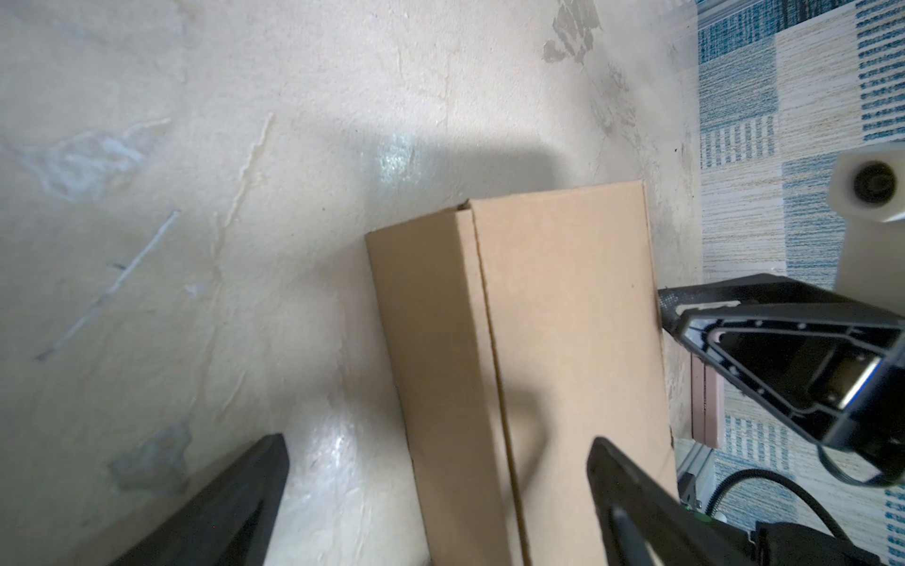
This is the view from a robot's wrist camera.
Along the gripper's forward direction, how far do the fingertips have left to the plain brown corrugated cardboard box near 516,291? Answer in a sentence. The gripper's remaining advance to be level with the plain brown corrugated cardboard box near 516,291 is 21 mm.
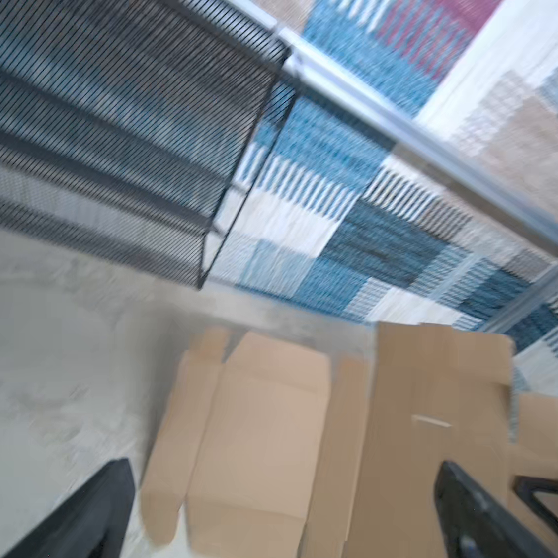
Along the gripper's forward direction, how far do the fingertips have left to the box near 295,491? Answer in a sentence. The gripper's remaining advance to be level with the box near 295,491 is 175 mm.
